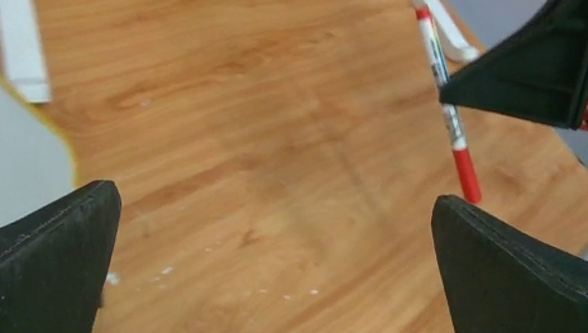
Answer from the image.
farther object (the spot at column 320, row 305 | the spot at column 578, row 93)	spot at column 320, row 305
the spot at column 176, row 43 / the spot at column 320, row 305 distance (cm)	27.9
the spot at column 176, row 43 camera range (cm)	52.5
camera-to-spot at column 529, row 90 distance (cm)	34.7
straight-line distance the spot at column 146, row 13 to the spot at column 187, row 274 (cm)	26.3
point-to-point distance the spot at column 113, row 36–the spot at column 578, row 93 (cm)	38.4
distance camera to the spot at column 146, row 13 (cm)	52.5
